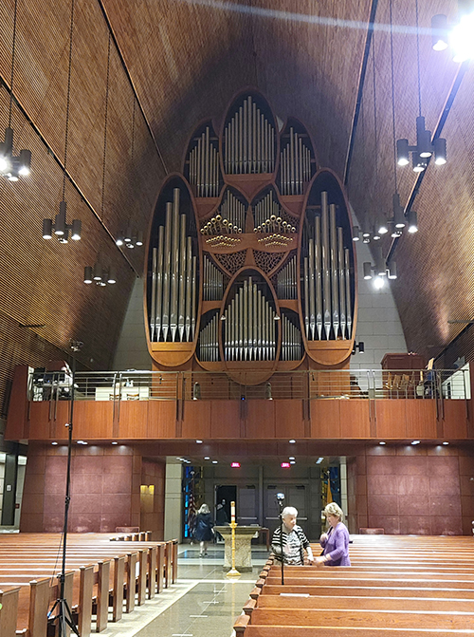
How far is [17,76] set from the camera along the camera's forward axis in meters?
10.3

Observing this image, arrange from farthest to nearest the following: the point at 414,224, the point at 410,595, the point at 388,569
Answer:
the point at 414,224, the point at 388,569, the point at 410,595

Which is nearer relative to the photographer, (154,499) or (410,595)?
(410,595)

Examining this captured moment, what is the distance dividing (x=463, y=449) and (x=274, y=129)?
8.30m

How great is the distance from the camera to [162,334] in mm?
14961

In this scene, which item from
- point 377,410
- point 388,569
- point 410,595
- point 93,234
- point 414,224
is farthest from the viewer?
point 93,234

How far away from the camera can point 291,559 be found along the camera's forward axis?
6.49 m

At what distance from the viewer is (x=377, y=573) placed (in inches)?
226

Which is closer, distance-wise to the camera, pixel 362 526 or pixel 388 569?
pixel 388 569

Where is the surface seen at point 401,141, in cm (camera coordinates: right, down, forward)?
(210, -225, 894)

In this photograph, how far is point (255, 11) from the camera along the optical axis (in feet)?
50.4

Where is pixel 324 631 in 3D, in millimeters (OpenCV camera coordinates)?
(428, 1528, 3418)

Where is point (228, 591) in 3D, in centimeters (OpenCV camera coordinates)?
(-11, 379, 970)

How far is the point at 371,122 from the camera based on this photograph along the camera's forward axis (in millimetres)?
14625

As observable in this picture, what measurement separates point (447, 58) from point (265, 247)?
613cm

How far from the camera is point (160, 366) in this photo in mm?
14641

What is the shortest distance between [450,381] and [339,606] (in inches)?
406

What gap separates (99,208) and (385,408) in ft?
24.2

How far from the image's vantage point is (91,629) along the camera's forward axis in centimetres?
696

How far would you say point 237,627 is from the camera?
3361mm

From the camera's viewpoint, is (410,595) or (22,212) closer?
(410,595)

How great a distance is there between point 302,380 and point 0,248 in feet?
21.1

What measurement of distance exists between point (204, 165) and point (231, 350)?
14.8ft
